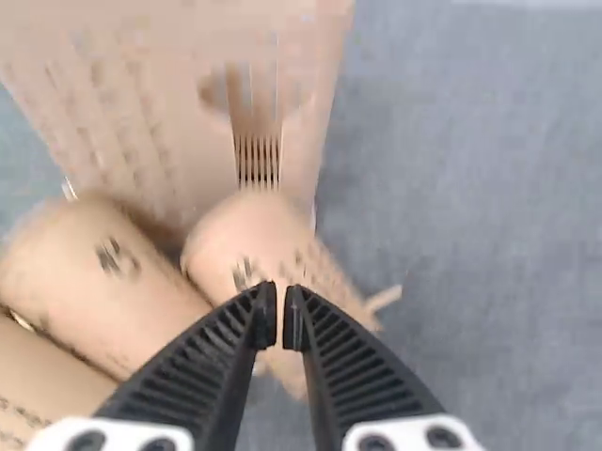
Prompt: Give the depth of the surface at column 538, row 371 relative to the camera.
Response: around 25.0 centimeters

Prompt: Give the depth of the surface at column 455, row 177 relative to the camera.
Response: around 32.8 centimeters

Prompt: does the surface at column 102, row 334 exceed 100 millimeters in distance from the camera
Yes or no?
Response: yes

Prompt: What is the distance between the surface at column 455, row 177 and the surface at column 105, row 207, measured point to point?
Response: around 24.5 centimeters

